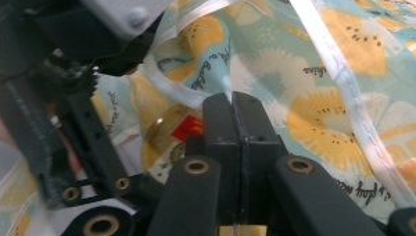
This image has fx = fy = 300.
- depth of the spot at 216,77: 12.7 cm
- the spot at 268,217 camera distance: 8.2 cm
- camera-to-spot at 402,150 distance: 11.4 cm
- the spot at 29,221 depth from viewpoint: 21.8 cm
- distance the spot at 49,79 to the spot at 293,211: 11.4 cm
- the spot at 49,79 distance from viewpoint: 12.8 cm
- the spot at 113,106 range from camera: 25.9 cm
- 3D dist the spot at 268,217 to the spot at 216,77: 6.4 cm
